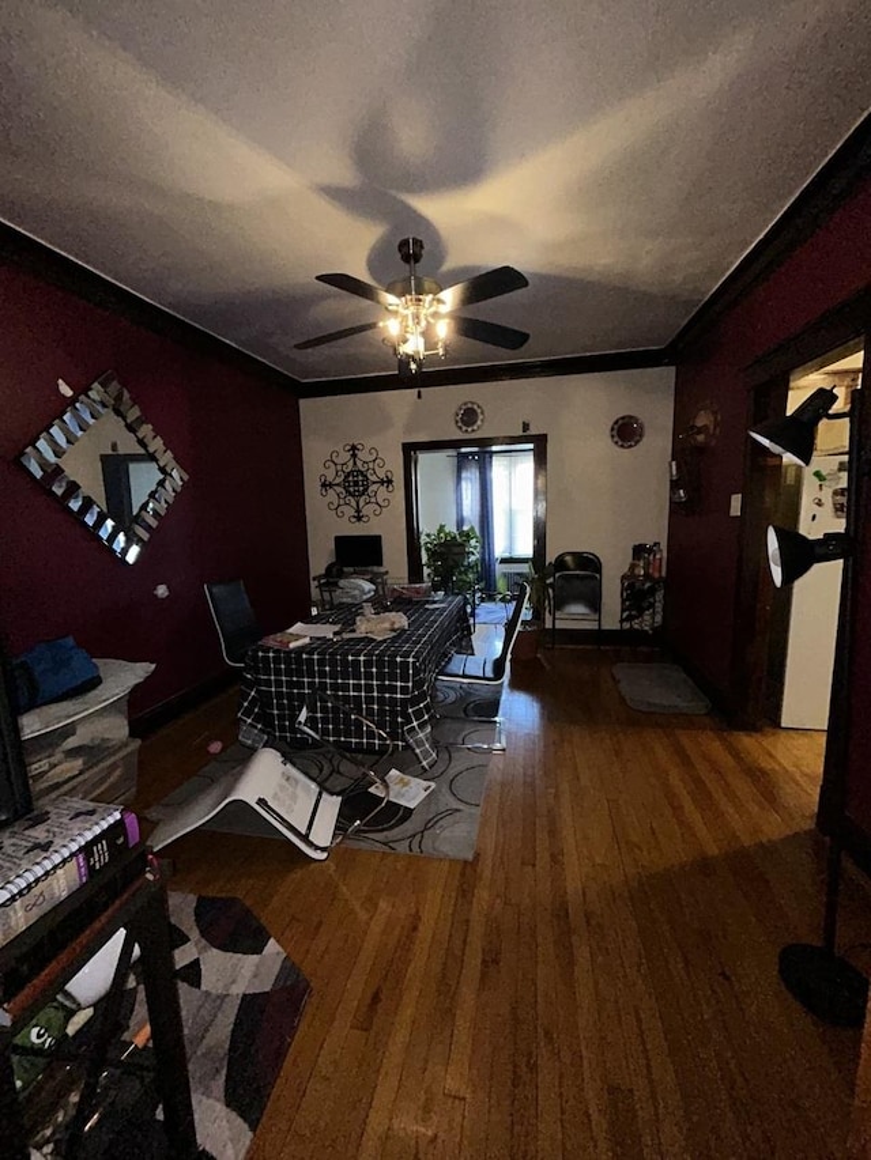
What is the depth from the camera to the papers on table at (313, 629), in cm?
289.3
